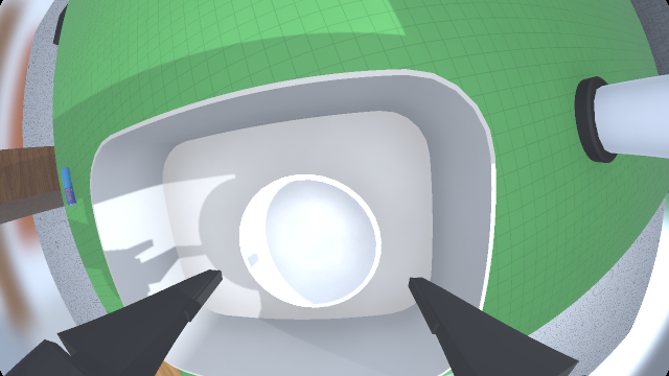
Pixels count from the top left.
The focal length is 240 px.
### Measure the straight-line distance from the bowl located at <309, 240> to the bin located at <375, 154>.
7.2 centimetres.

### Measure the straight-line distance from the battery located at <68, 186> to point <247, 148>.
28.5 centimetres.

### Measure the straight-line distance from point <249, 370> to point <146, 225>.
12.7 centimetres.

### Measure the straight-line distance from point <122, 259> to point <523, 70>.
33.4 centimetres.

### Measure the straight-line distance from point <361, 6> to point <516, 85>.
13.7 centimetres.

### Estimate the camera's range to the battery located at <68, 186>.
16.6 centimetres.

